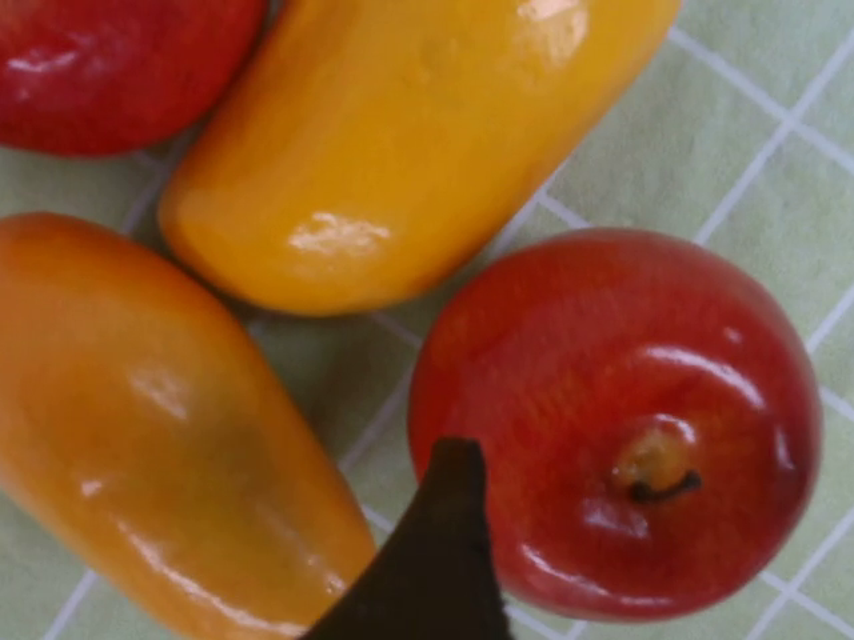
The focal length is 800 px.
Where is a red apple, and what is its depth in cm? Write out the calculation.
Location: (614, 420)
Endpoints: (494, 262), (748, 580)
Size in the image = √((748 - 494)² + (580 - 262)²) = 407 px
Actual size ≈ 7.6 cm
Distance from the camera = focal length · actual size / size in the image = 800 · 7.6 / 407 = 14.9 cm
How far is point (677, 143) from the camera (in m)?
0.19
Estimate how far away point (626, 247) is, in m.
0.15
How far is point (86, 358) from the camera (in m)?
0.16
